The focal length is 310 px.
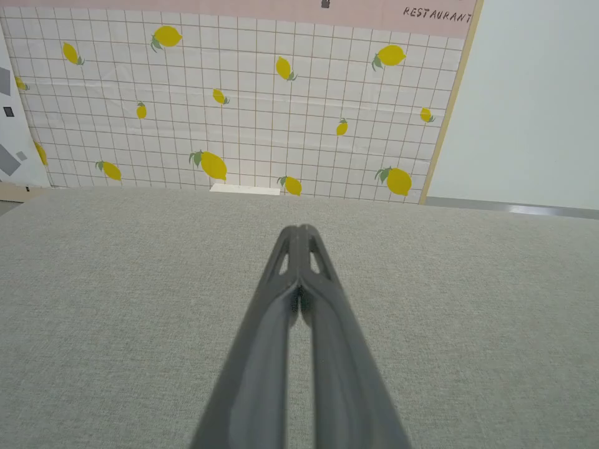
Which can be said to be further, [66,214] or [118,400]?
[66,214]

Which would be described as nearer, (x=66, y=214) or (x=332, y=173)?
(x=66, y=214)

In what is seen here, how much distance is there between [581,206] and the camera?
4.015 ft

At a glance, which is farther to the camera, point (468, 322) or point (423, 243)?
point (423, 243)

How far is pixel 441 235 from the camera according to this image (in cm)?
39.5

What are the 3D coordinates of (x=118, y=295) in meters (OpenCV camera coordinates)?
(-0.163, 0.064, 0.270)

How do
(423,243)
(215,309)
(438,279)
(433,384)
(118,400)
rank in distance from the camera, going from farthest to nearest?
(423,243), (438,279), (215,309), (433,384), (118,400)

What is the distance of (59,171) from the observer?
0.99m

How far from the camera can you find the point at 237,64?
809 mm

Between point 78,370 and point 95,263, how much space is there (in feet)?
0.42

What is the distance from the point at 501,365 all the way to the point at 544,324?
0.08 metres

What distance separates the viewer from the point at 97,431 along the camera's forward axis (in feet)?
0.59

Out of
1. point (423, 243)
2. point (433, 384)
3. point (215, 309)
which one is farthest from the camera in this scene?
point (423, 243)

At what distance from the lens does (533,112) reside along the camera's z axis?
103.3 cm

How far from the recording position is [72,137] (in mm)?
920

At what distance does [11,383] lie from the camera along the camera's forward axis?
194 mm

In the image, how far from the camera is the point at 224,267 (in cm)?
31.1

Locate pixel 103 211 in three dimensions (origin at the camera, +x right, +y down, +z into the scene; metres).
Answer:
(-0.264, -0.018, 0.397)

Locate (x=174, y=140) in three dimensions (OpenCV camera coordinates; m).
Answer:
(-0.389, -0.264, 0.923)

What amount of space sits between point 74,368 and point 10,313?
0.09m

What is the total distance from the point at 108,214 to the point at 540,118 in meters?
1.31

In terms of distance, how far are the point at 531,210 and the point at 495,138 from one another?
1.186 feet

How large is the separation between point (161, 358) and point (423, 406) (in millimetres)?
187
